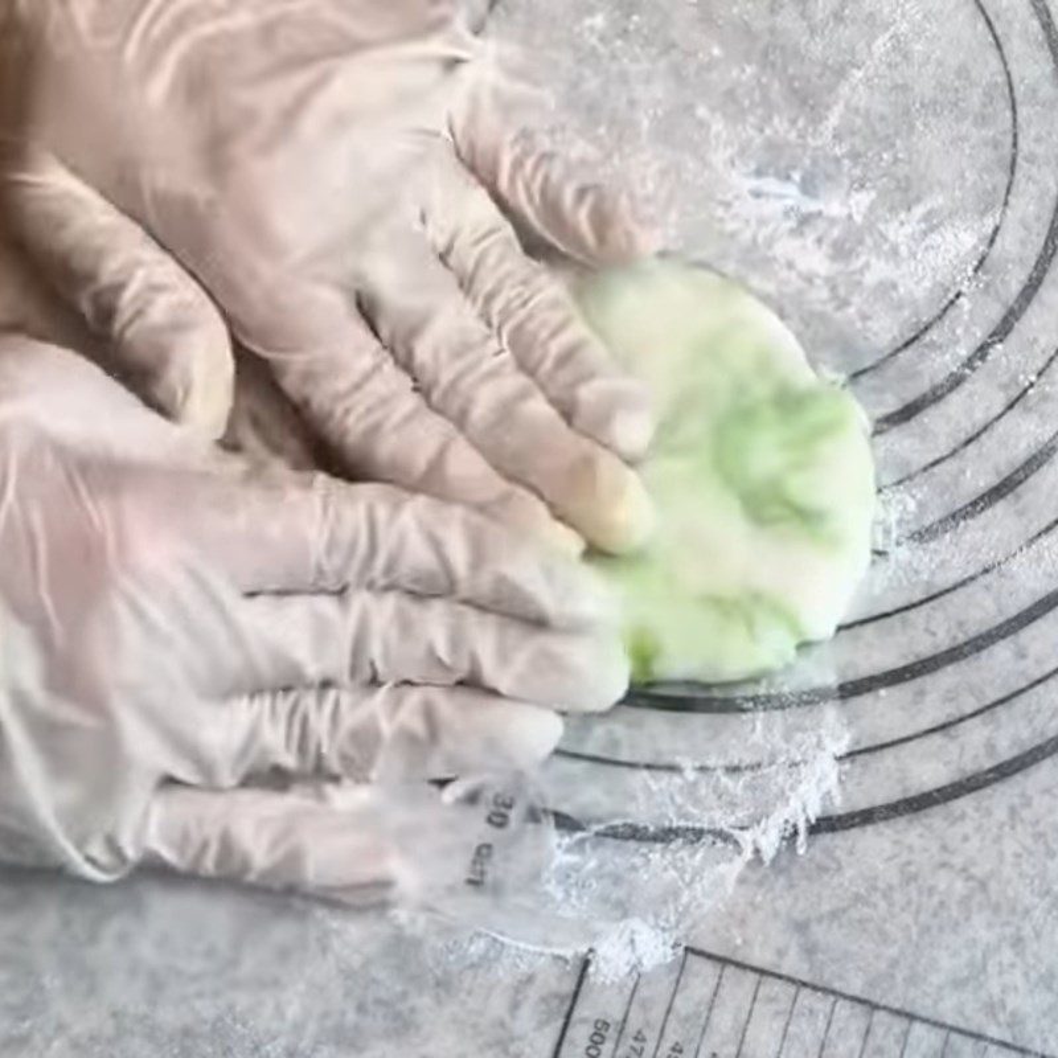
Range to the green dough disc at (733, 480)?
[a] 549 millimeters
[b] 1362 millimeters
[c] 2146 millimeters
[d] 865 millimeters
a
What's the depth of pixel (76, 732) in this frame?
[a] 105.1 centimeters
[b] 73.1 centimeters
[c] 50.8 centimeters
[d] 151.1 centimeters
c
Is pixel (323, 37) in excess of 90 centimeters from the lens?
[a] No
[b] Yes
a
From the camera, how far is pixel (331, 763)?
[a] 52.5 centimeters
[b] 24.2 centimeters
a
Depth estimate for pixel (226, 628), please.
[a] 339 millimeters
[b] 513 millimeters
b
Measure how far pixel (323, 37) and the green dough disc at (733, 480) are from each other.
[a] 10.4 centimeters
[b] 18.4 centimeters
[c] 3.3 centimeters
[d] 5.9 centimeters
a
